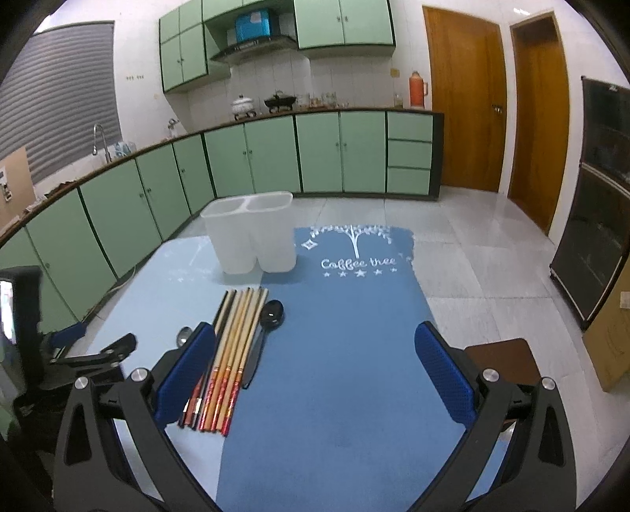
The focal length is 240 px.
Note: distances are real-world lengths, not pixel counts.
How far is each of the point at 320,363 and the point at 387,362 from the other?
0.080m

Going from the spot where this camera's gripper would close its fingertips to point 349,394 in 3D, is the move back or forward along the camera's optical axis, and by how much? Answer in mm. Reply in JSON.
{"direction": "forward", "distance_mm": 101}

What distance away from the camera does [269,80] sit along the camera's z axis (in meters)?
1.964

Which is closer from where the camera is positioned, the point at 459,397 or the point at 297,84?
the point at 459,397

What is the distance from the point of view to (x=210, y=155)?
203.4cm

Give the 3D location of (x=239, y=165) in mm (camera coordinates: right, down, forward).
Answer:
(-702, -850, 2051)

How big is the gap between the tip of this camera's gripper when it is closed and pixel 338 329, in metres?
0.190

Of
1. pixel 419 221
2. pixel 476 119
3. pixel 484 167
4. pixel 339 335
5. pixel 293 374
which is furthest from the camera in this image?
pixel 484 167

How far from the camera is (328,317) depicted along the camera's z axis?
327 mm

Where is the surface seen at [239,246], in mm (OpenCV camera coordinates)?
(-128, -18, 394)

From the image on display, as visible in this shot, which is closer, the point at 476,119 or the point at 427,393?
the point at 427,393

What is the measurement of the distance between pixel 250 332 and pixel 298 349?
73 mm

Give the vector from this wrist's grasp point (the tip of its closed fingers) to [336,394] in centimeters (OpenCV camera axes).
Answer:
(2.1, 11.2, 10.2)

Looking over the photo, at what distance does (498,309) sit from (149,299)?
1290 mm

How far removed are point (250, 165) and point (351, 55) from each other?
145.0cm

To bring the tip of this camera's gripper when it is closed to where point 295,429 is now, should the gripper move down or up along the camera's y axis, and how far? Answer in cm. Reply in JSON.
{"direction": "down", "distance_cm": 13.8}

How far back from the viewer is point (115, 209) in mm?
1134

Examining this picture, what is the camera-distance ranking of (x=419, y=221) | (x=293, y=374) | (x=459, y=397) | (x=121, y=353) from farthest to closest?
(x=419, y=221) → (x=293, y=374) → (x=121, y=353) → (x=459, y=397)

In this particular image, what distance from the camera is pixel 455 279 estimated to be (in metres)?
1.085

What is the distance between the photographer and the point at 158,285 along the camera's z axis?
1.352 feet

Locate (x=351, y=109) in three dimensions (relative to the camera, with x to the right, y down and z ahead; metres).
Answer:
(0.274, -1.131, 1.590)

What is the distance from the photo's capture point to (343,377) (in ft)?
0.814

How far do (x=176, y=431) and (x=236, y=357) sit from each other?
0.127 m

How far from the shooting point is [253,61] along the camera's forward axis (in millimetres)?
1848

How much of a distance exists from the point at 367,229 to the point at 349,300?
0.709ft

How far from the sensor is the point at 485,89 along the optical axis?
1.519 meters

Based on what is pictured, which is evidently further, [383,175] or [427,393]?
[383,175]
